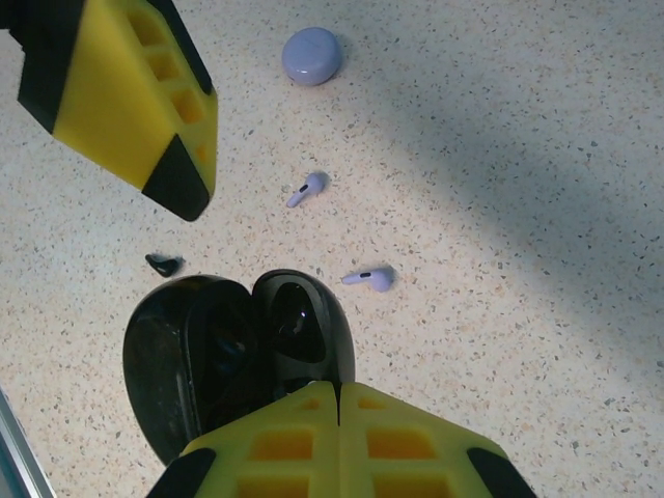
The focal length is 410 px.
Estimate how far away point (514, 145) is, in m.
0.285
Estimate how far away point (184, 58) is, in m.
0.127
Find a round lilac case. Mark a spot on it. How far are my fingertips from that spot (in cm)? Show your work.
Where the fingertips would meet: at (339, 404), depth: about 9.3 cm
Round lilac case: at (312, 52), depth: about 32.3 cm
Ahead = object depth - fingertip depth = 32.3 - 9.3 = 23.0 cm
Right of the fingertips: about -1.8 cm
Down from the fingertips: about -19.5 cm
Straight-line distance = sqrt(ahead^2 + right^2 + down^2) = sqrt(23.0^2 + (-1.8)^2 + (-19.5)^2) = 30.2 cm
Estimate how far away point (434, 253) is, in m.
0.279
